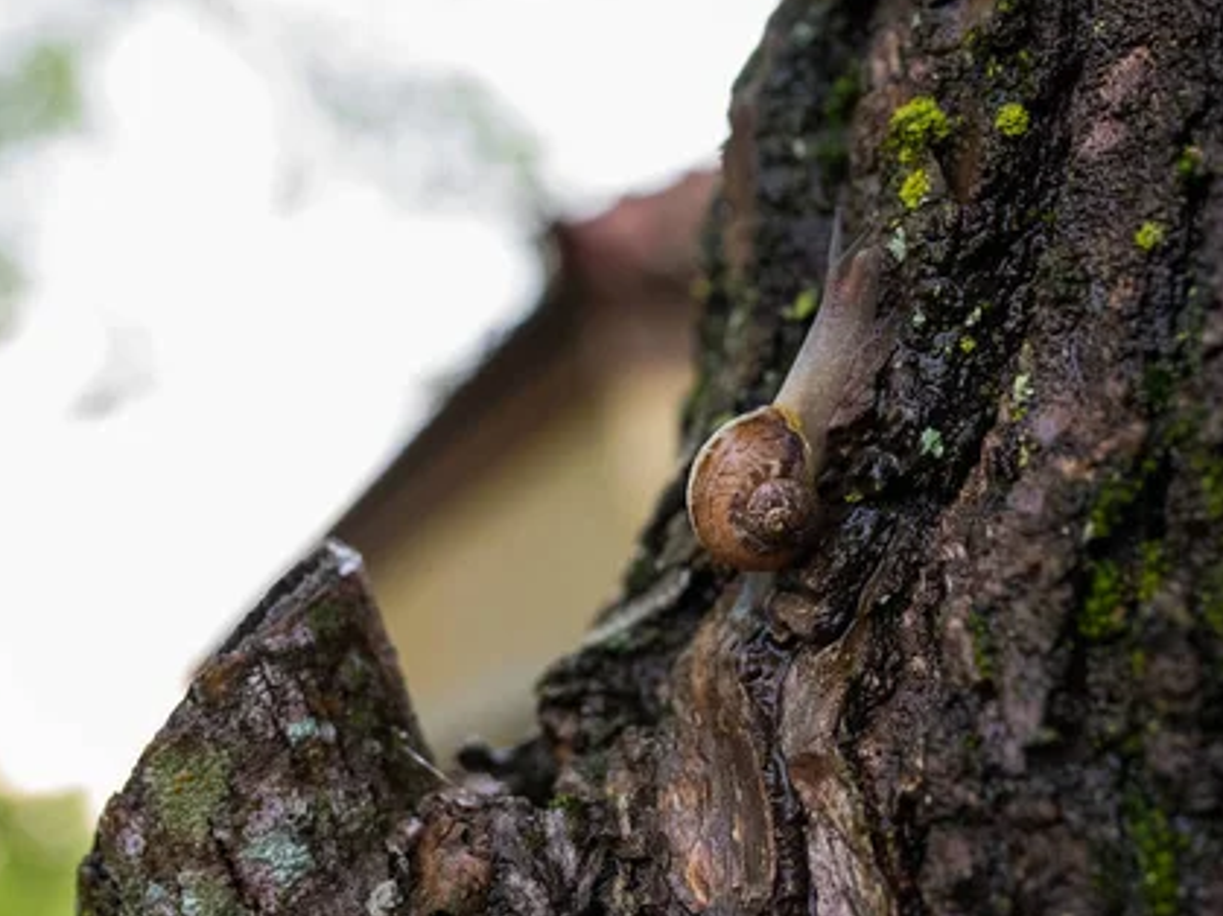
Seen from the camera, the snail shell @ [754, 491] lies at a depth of 0.35 metres.
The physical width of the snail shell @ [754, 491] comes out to 0.03 metres.
